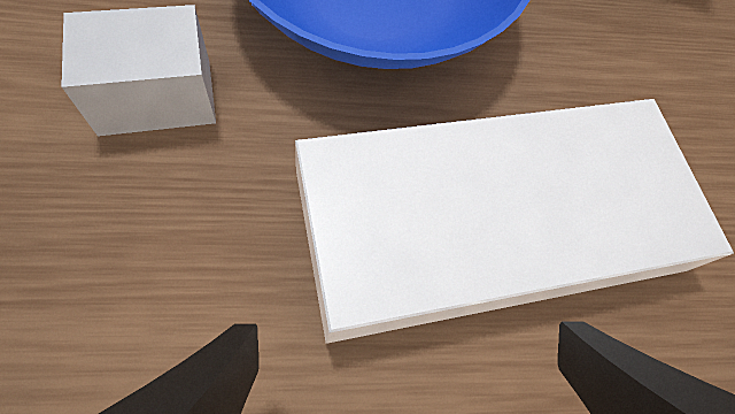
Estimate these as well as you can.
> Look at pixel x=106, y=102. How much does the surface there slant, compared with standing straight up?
0°
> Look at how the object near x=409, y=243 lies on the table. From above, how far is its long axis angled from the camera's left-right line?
12°
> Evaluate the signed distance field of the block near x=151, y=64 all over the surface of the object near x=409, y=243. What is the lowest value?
4.1 cm
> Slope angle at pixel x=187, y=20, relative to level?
0°
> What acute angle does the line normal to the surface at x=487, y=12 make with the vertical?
50°
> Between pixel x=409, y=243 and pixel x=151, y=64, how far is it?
11.5 cm
